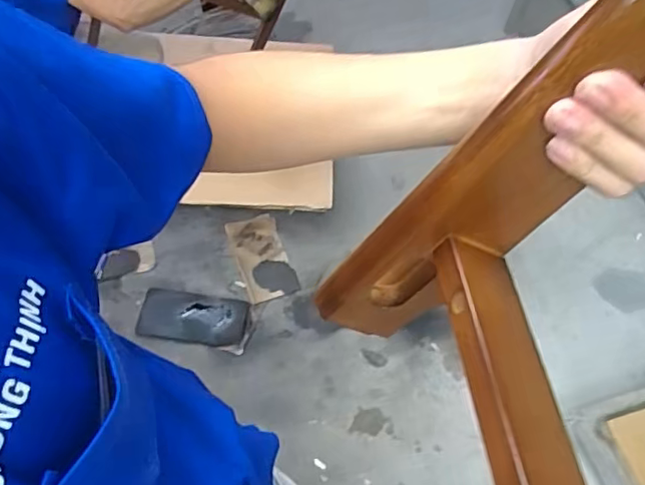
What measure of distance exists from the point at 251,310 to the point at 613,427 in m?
1.033

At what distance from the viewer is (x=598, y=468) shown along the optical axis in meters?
1.439

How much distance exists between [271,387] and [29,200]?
1.434 meters

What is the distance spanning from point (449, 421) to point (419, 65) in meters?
1.343

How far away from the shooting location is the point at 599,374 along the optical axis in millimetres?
1670

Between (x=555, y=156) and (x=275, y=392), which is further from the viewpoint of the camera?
(x=275, y=392)

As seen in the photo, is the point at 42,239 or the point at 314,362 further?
the point at 314,362

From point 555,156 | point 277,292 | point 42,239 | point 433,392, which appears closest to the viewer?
point 42,239

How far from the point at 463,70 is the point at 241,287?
146.9 centimetres

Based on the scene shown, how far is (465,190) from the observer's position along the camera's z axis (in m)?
0.313

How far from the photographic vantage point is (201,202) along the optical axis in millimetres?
1784

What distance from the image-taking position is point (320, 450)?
150.5 centimetres

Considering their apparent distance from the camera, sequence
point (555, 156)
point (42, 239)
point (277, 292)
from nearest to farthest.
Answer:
point (42, 239)
point (555, 156)
point (277, 292)

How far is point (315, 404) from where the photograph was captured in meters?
1.582

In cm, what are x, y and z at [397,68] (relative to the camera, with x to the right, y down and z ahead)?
(4.8, -11.1, 36.5)

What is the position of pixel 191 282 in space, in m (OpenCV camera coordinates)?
(-0.404, 0.122, 1.757)

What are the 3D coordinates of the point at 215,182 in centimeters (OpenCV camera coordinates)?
(-31.8, -17.8, 169.5)

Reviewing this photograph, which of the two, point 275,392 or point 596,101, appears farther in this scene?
point 275,392

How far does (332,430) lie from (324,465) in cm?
9.6

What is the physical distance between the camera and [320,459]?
4.880 ft

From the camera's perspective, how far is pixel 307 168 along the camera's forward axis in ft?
5.270

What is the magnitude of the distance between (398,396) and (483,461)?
0.896ft

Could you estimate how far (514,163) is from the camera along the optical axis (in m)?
0.297
